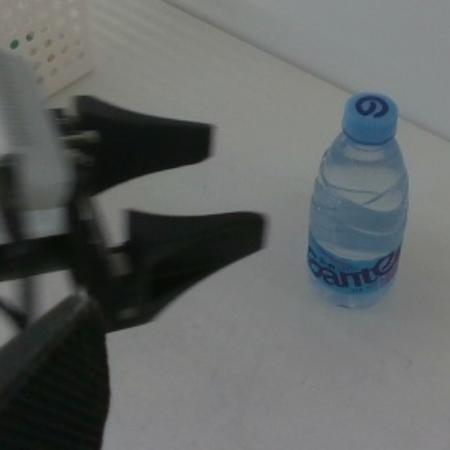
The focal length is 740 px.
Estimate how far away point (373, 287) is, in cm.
50.0
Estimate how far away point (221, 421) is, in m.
0.47
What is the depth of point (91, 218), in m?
0.32
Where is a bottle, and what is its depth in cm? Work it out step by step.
Location: (360, 210)
Edge pixels: (313, 194), (407, 206)
Span in the image = sqrt((407 - 313)^2 + (206 - 194)^2) = 95 px
Actual span ≈ 5.9 cm
Distance = focal length * actual span / span in the image = 740 * 5.9 / 95 = 46.0 cm
